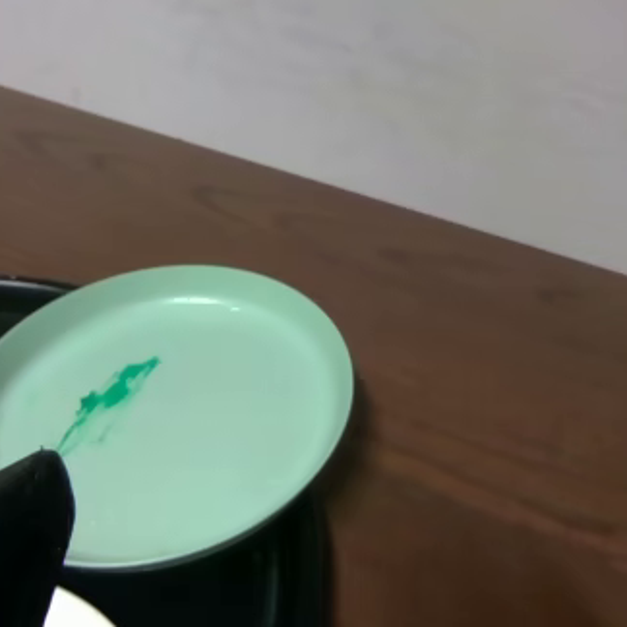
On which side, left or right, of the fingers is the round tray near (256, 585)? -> left
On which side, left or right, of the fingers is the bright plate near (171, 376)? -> left
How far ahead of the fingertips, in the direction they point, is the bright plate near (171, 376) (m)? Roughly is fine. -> 0.20 metres
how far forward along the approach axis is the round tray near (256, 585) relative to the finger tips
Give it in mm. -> 108 millimetres
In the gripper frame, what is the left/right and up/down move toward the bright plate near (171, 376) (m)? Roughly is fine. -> left: 0.11 metres, down: 0.11 metres
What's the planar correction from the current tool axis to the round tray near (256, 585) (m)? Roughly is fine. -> left: 0.05 metres, down: 0.15 metres
